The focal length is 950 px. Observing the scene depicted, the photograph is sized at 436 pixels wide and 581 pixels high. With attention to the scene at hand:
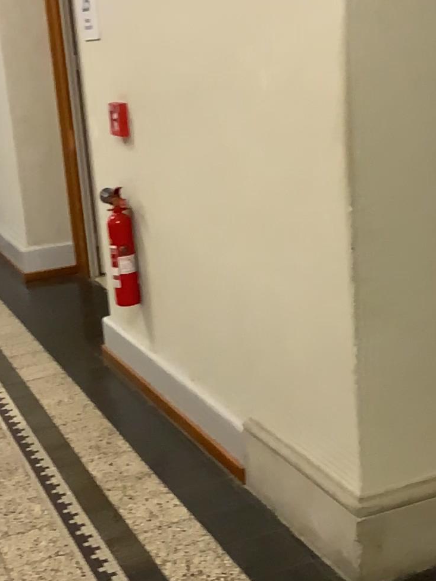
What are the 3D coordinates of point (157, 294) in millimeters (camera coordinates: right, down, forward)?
(-247, 16, 3829)

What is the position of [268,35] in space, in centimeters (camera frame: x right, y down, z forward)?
(14, -70, 260)

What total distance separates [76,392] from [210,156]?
5.02 ft

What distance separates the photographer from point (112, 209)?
3991mm

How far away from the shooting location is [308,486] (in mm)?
2809

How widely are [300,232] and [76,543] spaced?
1.19m

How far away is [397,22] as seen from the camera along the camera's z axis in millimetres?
2341

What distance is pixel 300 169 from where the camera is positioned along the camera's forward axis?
2.56 meters

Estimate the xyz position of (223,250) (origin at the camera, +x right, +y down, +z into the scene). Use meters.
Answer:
(0.02, -0.14, 3.16)

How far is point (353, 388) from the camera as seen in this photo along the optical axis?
2.52m

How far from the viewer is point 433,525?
2.69m

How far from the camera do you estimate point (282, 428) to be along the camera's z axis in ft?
9.64

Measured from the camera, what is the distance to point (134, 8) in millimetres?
3534

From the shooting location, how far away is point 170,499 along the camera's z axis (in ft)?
10.4
